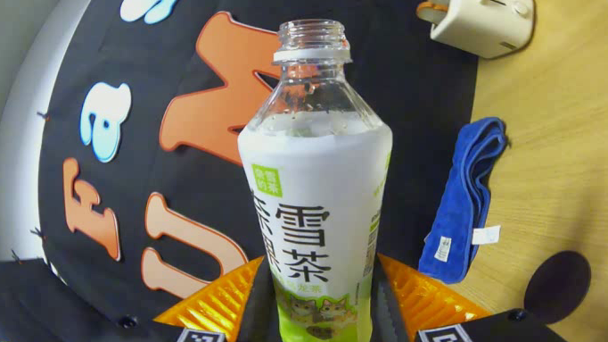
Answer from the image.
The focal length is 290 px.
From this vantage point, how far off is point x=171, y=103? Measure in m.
Maybe 0.589 m.
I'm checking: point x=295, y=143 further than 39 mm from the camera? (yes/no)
yes
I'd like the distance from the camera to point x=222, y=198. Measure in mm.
593 mm from the camera.
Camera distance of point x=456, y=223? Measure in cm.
47.9 cm, roughly.
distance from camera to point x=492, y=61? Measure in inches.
18.7 in from the camera.
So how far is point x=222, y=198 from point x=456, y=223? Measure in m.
Close to 0.475 m.
